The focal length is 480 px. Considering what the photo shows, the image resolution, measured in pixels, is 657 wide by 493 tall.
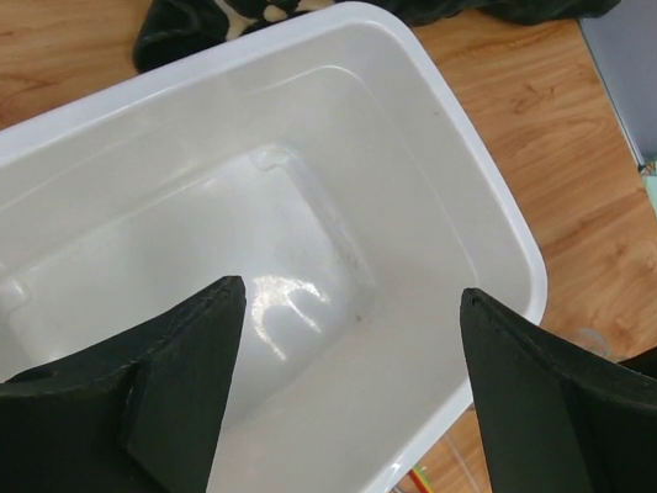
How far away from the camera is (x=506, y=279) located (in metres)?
0.316

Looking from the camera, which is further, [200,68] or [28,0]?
[28,0]

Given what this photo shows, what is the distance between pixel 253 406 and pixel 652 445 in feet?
1.229

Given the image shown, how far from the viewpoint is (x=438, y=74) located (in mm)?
293

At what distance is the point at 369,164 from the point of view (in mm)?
375

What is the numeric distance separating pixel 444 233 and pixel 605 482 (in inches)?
11.57

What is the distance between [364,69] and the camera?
0.314 metres

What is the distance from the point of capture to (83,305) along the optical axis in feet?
1.184

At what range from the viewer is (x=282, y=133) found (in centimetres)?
42.3

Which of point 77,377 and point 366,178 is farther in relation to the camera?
point 366,178

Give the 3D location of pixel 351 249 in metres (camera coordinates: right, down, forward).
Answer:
(0.022, 0.003, 0.451)

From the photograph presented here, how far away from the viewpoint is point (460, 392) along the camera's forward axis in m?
0.265

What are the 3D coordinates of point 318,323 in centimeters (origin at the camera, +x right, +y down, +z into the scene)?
(-0.8, 6.8, 42.9)

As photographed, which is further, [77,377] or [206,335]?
[206,335]

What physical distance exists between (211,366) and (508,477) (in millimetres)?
72

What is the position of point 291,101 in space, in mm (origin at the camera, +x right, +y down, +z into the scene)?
(-26, -104, 344)

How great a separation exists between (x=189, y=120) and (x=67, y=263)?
0.540 feet

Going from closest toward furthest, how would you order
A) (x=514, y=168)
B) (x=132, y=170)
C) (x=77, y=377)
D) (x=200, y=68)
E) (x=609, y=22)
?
1. (x=77, y=377)
2. (x=200, y=68)
3. (x=132, y=170)
4. (x=514, y=168)
5. (x=609, y=22)

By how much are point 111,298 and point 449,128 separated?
0.273 meters

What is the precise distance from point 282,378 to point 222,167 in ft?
0.612

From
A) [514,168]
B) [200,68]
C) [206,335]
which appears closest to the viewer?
[206,335]

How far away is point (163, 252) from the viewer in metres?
0.387

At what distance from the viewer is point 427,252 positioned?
0.379 m
